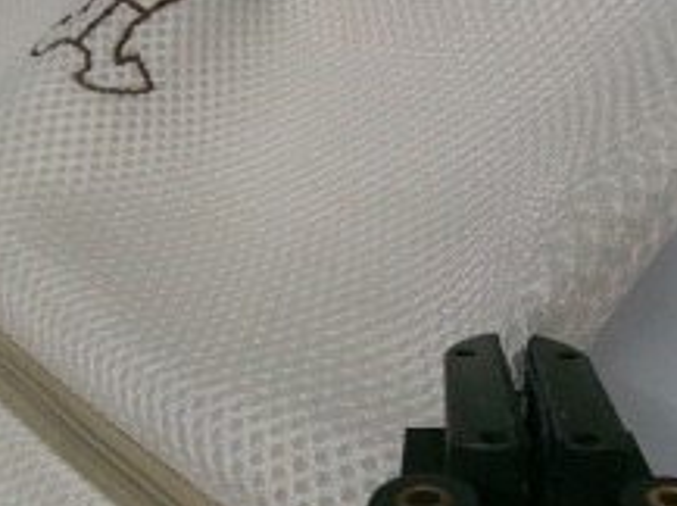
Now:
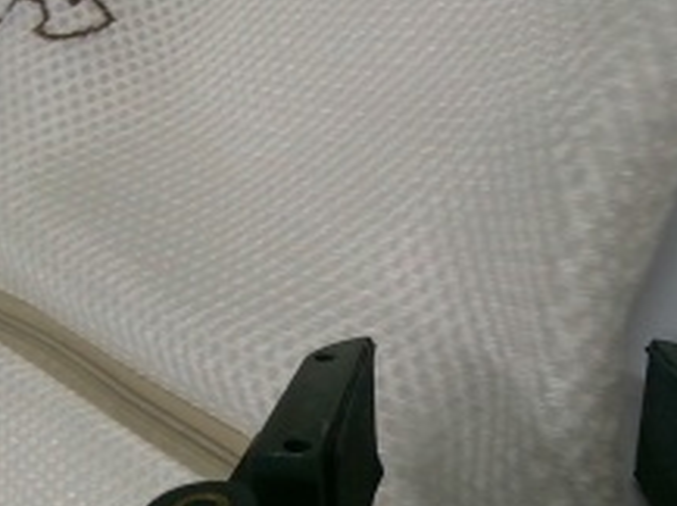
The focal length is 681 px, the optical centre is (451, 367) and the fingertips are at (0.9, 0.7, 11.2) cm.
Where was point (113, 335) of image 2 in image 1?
[78, 368]
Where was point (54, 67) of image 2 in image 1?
[84, 114]
